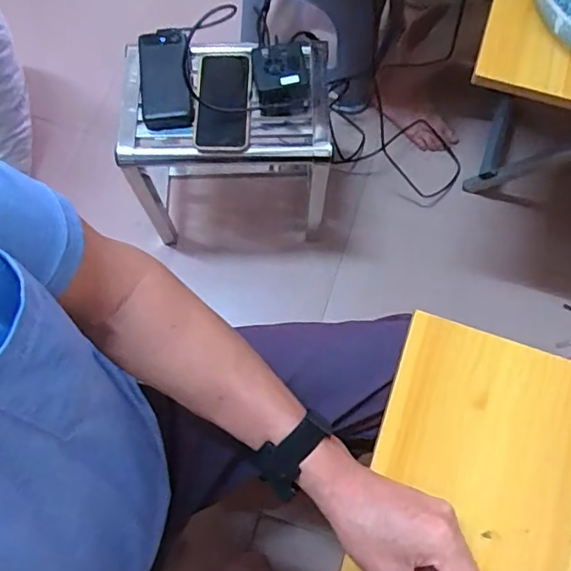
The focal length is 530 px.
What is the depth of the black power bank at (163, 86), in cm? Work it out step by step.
Opposite edges: (158, 30), (170, 129)
Physical size ≈ 14.1 cm
Size in the image = √((170 − 158)² + (129 − 30)²) = 100 px
Depth = focal length × physical size ÷ size in the image = 530 × 14.1 ÷ 100 = 74.7 cm
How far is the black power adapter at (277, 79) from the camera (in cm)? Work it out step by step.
Opposite edges: (280, 43), (280, 116)
Physical size ≈ 10.2 cm
Size in the image = 116 − 43 = 73 px
Depth = focal length × physical size ÷ size in the image = 530 × 10.2 ÷ 73 = 74.1 cm
